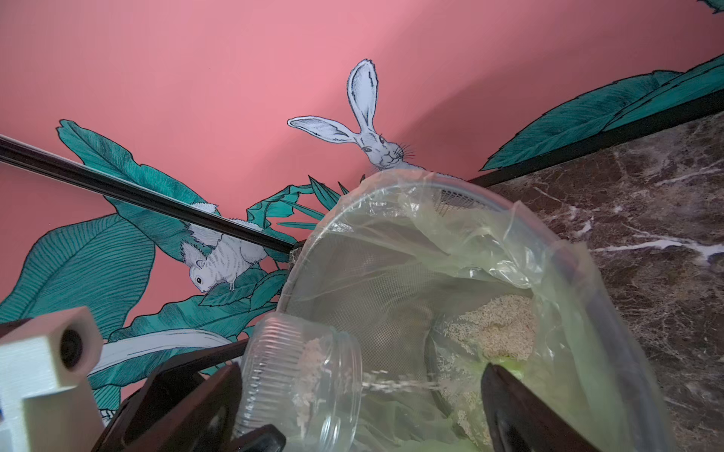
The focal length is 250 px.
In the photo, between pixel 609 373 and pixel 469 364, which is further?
pixel 469 364

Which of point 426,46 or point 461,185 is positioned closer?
point 461,185

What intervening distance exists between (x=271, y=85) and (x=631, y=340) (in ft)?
1.345

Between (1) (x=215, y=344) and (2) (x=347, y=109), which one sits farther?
(1) (x=215, y=344)

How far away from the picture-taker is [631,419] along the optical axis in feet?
0.281

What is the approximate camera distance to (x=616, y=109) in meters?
0.338

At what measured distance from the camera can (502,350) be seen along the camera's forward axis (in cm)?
34.4

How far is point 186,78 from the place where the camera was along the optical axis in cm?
35.3

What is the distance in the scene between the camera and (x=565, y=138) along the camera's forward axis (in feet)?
1.266

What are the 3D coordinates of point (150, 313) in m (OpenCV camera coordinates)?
(-0.487, 0.177, 0.591)

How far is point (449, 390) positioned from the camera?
1.229 ft

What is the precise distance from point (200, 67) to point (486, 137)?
0.422 metres

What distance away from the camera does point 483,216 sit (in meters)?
0.152

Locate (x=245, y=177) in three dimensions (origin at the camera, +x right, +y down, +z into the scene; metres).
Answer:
(-0.244, -0.110, 0.546)

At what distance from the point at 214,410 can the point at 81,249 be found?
2.313 ft

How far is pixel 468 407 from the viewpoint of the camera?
0.353 metres

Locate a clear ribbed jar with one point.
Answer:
(302, 375)

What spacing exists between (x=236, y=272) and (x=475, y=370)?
663 millimetres
